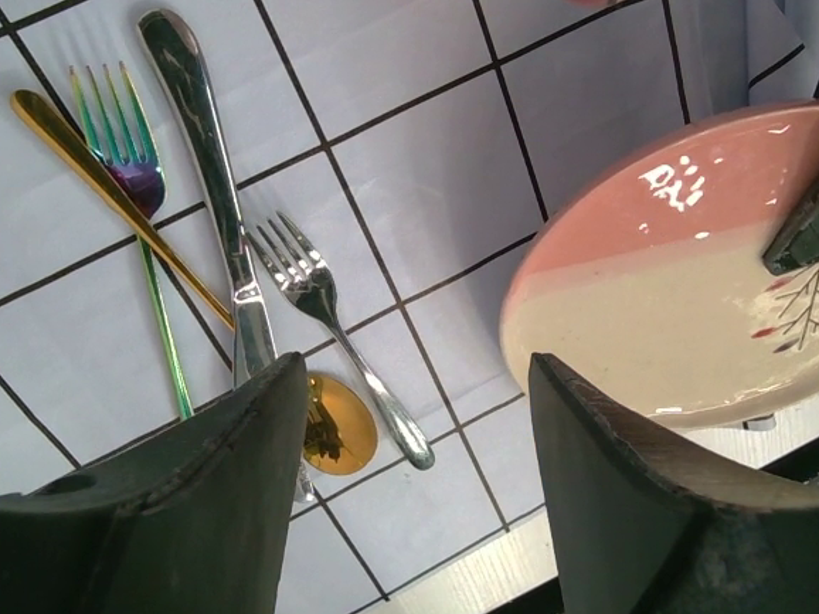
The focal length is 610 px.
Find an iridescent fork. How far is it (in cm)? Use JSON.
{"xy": [126, 155], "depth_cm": 23.4}
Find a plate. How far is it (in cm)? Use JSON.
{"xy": [706, 339], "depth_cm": 30.4}
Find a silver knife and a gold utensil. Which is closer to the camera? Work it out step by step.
Silver knife: at (172, 47), depth ≈ 22.5 cm
Gold utensil: at (339, 431), depth ≈ 28.9 cm
Comparison: 22.5 < 28.9
Answer: silver knife
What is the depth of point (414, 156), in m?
0.269
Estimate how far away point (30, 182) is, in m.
0.228
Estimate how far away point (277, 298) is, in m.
0.274
